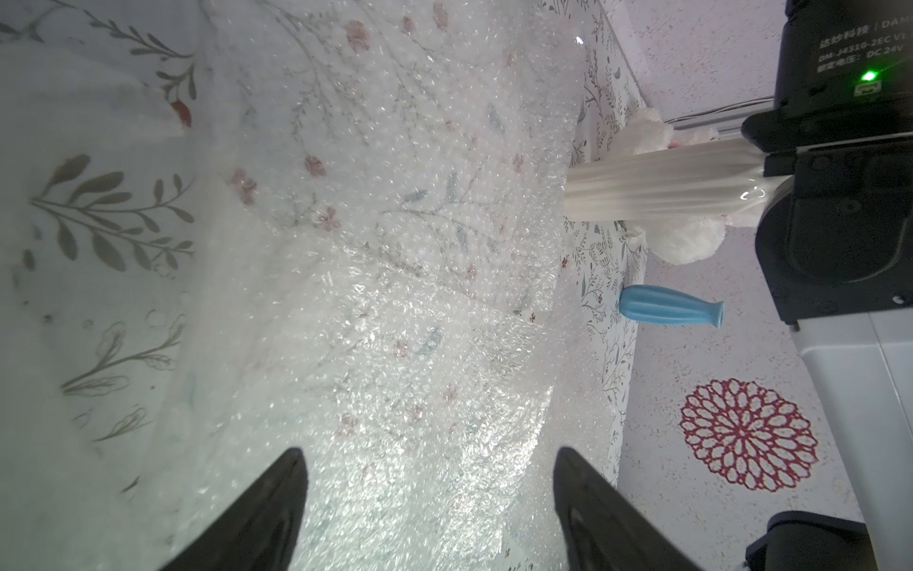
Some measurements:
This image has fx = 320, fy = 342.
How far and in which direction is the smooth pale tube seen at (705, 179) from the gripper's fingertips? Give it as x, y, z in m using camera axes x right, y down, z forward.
0.226, -0.131, 0.170

